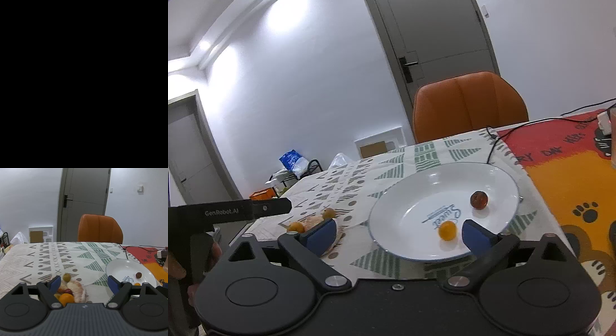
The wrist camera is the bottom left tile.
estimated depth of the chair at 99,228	90 centimetres
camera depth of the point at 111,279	13 centimetres
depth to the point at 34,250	44 centimetres
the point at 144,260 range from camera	50 centimetres
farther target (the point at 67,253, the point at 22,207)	the point at 22,207
